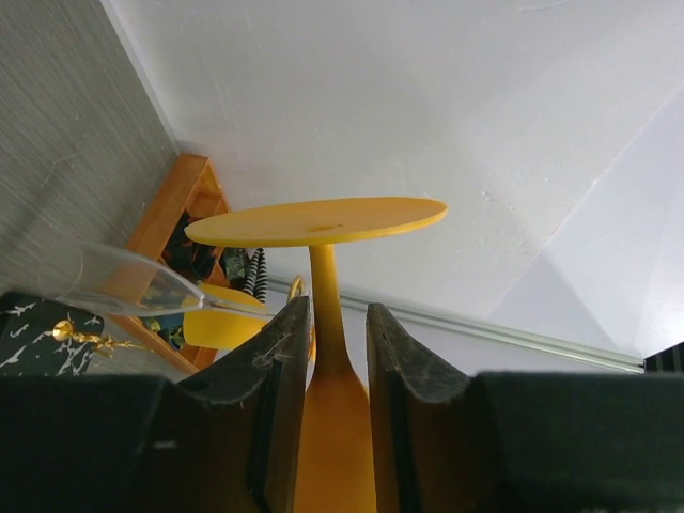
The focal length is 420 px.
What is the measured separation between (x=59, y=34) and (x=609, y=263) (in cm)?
76.7

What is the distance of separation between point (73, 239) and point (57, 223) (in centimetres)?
3.1

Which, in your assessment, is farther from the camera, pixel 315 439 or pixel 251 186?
pixel 251 186

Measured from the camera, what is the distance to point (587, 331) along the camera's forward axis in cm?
86.3

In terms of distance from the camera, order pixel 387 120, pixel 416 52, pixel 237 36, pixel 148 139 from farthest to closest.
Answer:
pixel 148 139, pixel 387 120, pixel 237 36, pixel 416 52

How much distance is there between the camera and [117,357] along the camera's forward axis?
581mm

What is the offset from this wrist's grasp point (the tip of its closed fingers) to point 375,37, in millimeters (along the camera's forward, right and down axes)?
(273, 36, -240)

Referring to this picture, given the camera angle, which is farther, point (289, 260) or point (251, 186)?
point (289, 260)

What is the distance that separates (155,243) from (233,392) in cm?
53.7

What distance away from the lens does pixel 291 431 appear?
0.100 metres

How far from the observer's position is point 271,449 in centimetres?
7.3

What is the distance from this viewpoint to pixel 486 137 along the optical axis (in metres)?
0.499

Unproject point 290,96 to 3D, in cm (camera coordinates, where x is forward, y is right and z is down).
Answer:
(51.7, -6.4, -20.0)

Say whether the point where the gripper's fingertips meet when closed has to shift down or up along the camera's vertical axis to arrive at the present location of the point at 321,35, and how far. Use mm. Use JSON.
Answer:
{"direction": "up", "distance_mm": 249}

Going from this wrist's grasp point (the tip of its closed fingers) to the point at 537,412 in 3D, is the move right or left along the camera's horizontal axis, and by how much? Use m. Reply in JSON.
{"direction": "right", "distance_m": 0.018}

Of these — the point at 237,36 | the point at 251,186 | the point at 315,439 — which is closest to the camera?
the point at 315,439

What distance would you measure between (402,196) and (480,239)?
157 millimetres

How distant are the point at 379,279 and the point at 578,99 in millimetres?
531

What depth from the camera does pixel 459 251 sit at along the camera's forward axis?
2.373 feet

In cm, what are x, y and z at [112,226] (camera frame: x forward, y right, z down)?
(51.7, -28.5, -4.0)

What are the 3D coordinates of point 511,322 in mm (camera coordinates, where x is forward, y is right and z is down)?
(913, 371, 140)

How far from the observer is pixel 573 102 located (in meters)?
0.433

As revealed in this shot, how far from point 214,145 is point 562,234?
0.539 m

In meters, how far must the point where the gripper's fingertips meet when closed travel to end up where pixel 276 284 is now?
0.874

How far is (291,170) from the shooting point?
0.642m

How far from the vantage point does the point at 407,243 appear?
2.425ft

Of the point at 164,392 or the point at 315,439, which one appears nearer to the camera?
the point at 164,392
